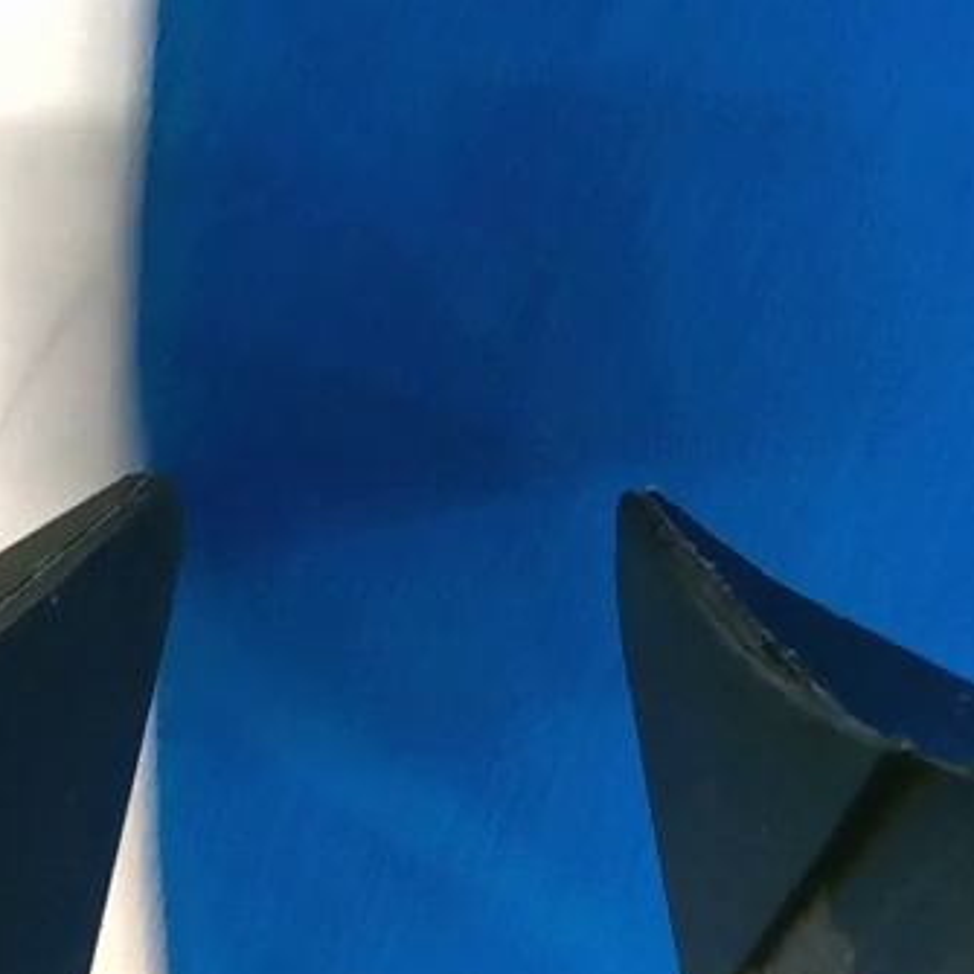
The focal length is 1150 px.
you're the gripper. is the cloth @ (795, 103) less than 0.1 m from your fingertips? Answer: Yes
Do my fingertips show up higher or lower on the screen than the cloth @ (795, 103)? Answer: Lower
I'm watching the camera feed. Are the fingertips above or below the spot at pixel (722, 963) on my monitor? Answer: Above
